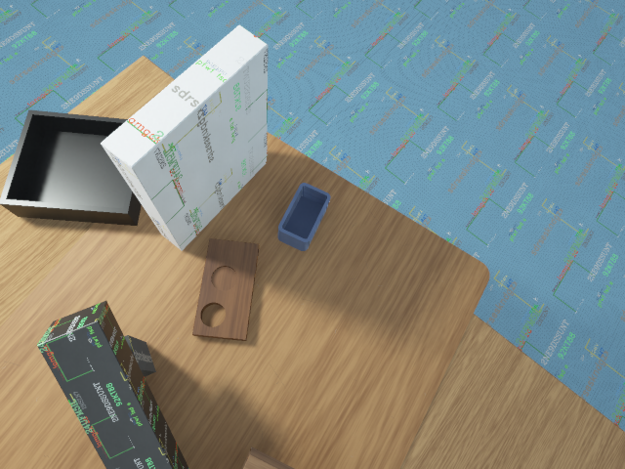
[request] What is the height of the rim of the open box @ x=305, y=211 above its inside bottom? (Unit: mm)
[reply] 31 millimetres
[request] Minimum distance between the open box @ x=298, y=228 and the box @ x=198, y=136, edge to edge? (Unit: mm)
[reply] 62 millimetres
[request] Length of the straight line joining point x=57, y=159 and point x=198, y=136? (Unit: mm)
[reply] 267 millimetres
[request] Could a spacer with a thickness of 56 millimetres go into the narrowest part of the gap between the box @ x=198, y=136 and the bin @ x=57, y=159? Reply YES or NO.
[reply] NO
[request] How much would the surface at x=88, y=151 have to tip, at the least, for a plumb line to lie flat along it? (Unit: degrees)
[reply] 90°
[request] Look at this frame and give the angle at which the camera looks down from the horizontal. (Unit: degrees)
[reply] 69°
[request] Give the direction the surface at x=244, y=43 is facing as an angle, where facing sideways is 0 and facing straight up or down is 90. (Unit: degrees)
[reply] 90°
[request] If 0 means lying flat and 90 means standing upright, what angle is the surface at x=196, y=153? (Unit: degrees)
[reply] 90°
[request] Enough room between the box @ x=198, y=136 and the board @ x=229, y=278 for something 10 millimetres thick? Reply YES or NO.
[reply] YES
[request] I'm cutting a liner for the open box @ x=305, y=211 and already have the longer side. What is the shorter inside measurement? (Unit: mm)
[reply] 33 millimetres
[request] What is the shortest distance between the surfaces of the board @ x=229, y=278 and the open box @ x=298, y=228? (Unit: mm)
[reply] 25 millimetres
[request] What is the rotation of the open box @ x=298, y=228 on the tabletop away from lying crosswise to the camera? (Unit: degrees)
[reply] 66°
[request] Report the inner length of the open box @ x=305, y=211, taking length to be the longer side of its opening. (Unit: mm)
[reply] 62 millimetres
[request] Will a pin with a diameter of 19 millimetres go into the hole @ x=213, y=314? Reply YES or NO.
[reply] YES
